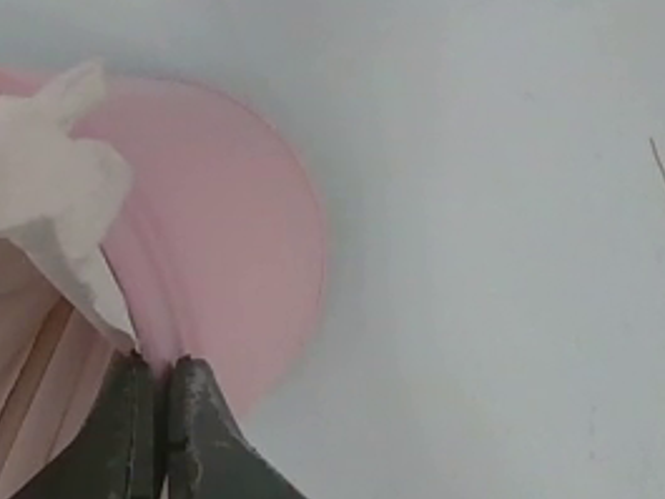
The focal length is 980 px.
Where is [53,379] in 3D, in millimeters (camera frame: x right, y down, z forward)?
(-50, 23, 171)

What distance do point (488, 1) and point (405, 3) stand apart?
23mm

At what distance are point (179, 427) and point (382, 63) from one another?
0.662 ft

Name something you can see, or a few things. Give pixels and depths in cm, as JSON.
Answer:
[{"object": "paper scrap", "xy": [46, 181], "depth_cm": 12.2}]

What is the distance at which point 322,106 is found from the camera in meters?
0.300

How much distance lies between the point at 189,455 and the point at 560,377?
0.208m

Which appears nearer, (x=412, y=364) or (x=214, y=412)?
(x=214, y=412)

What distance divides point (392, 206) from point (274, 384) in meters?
0.066

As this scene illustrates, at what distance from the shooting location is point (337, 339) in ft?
0.995

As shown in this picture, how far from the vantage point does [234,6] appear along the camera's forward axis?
30.2cm

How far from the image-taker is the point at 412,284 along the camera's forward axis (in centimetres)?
29.8

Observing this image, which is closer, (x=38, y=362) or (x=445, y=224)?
(x=38, y=362)

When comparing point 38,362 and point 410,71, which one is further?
point 410,71

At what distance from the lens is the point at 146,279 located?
0.137 meters

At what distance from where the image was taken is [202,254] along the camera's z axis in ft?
0.562

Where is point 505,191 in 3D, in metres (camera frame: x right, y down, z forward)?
(0.048, -0.016, 0.292)

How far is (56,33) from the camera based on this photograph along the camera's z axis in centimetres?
31.4

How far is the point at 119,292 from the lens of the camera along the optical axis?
132 millimetres
